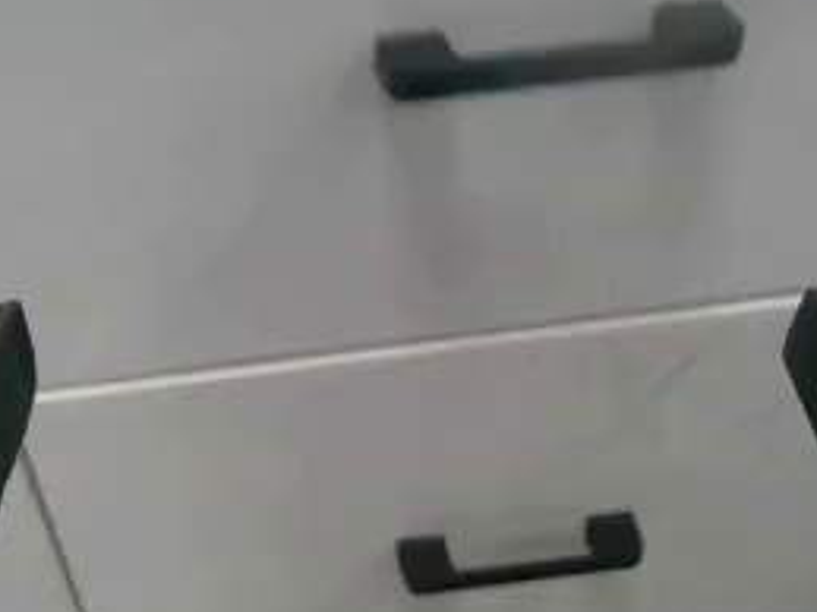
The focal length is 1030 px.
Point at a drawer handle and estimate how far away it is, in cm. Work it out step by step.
Pixel: (698, 29)
Edge pixels: (376, 70), (743, 29)
Apparent size = sqrt((743 - 376)^2 + (70 - 29)^2) = 369 px
True size: about 10.2 cm
Depth = focal length * true size / apparent size = 1030 * 10.2 / 369 = 28.5 cm
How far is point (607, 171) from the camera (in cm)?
31.8
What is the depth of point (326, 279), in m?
0.326
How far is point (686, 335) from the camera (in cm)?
37.1
